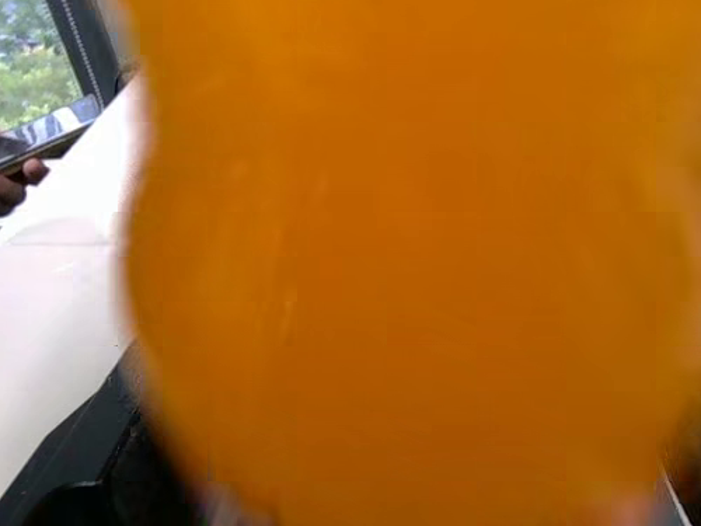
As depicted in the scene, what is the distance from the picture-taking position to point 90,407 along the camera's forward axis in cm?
6.9

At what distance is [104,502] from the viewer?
60 mm

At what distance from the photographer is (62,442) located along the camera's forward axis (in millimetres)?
64

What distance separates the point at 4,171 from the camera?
62.5 cm

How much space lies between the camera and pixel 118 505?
0.201ft

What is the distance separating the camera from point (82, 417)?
0.067m
